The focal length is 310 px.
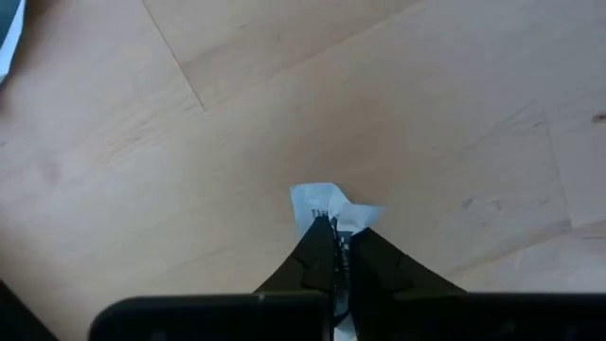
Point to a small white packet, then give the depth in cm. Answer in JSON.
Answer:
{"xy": [327, 207], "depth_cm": 10.4}

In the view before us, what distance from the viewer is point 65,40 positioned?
0.291ft

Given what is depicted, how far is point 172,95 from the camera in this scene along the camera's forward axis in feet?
0.306

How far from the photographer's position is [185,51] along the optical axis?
0.089m

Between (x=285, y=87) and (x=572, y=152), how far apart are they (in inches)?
3.70

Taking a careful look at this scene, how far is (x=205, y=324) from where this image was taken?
0.117 ft

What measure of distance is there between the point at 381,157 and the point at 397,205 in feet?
0.059

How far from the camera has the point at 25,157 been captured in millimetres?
100

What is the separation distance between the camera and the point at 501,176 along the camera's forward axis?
0.100 meters

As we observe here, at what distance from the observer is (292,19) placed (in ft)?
0.284

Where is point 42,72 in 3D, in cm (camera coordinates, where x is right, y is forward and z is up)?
(-7.9, 9.1, 3.1)

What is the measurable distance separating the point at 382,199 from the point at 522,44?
61 millimetres

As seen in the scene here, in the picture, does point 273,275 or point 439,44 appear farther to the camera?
point 439,44

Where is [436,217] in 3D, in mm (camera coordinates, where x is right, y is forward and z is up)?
(45, 105, -15)

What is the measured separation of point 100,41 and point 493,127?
0.398 ft

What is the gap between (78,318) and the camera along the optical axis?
12.0 cm

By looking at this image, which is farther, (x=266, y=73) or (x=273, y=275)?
(x=266, y=73)
